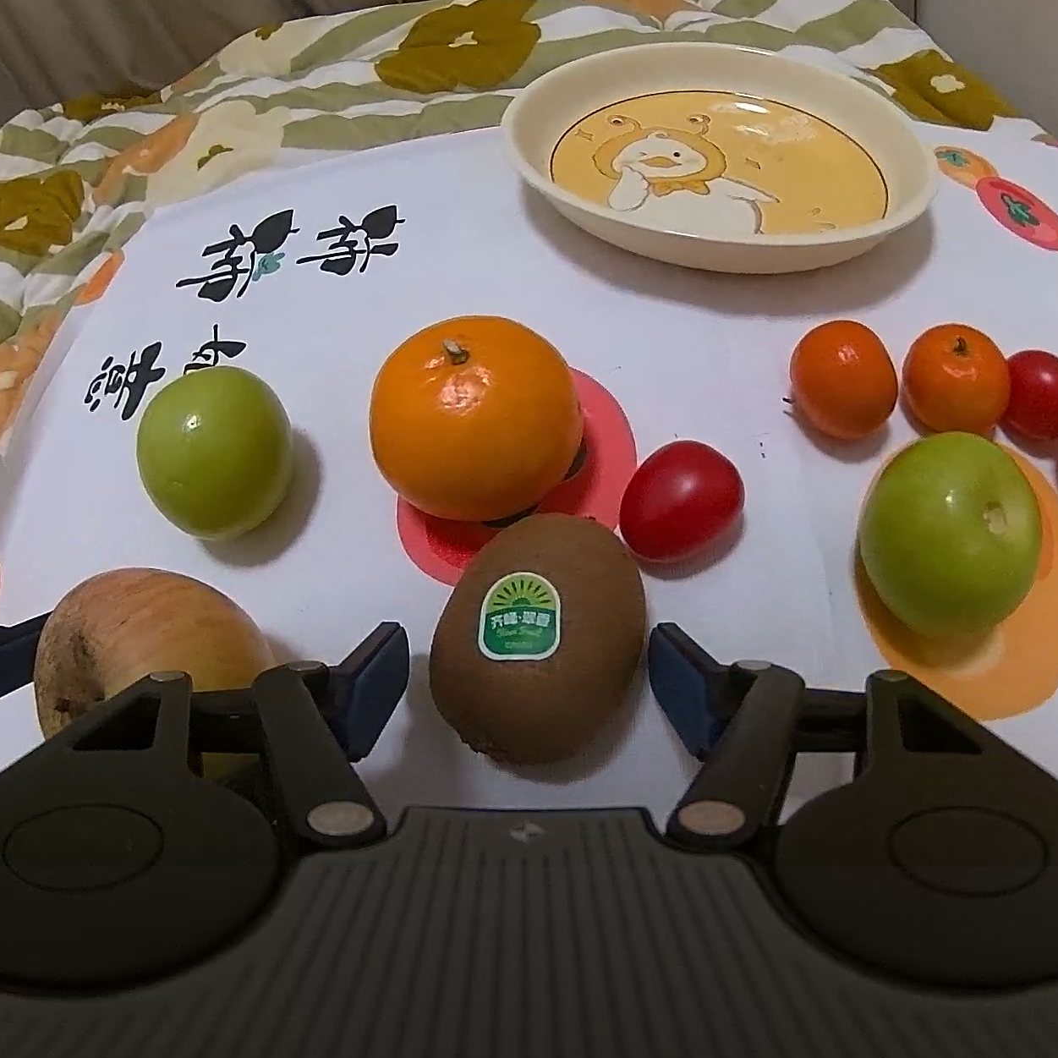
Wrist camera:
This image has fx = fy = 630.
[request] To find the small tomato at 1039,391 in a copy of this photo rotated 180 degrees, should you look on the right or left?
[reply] left
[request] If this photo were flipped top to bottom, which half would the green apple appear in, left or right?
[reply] left
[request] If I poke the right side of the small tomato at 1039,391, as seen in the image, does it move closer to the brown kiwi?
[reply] yes
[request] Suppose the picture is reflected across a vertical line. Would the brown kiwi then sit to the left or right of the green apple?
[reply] left
